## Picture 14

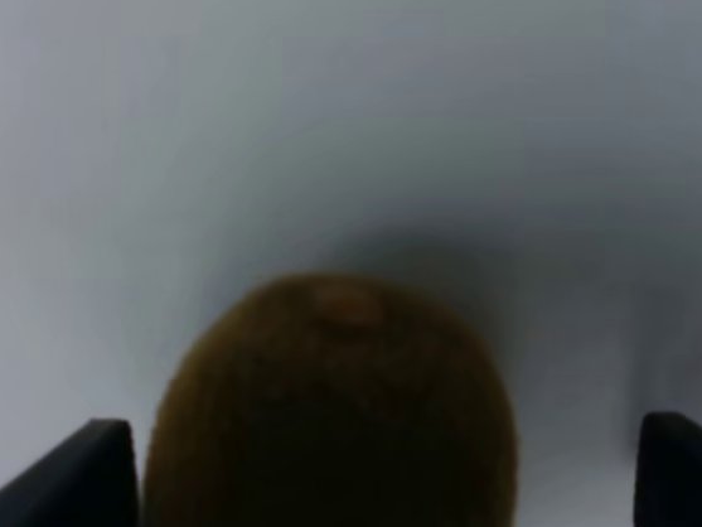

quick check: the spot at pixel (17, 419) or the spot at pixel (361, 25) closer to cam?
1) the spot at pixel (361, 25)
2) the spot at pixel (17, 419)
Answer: 1
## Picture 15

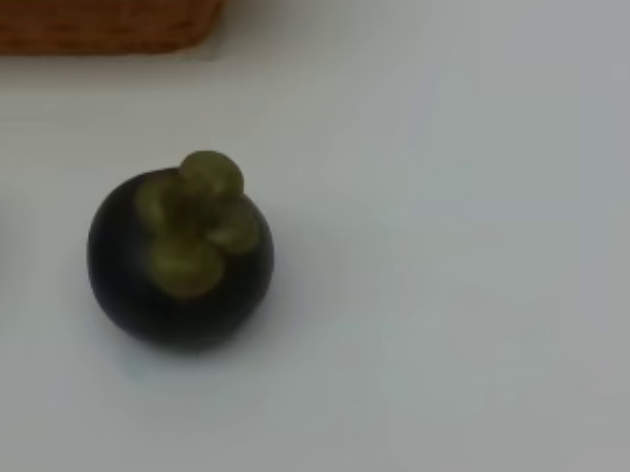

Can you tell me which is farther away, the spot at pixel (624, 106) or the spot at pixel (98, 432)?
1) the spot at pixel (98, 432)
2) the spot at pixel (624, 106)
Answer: 2
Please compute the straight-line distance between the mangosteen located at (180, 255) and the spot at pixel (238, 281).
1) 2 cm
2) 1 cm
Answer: 1
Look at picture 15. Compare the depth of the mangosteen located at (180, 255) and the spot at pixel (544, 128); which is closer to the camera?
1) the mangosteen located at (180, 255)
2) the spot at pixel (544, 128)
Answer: 1
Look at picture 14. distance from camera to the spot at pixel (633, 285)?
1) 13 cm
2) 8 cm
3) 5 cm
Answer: 1
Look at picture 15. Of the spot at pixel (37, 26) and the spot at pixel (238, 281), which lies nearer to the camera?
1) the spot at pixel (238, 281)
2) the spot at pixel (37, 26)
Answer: 1
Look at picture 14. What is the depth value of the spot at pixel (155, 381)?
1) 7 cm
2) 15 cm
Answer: 2
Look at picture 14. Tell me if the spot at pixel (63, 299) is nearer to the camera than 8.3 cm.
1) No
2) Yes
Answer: 1
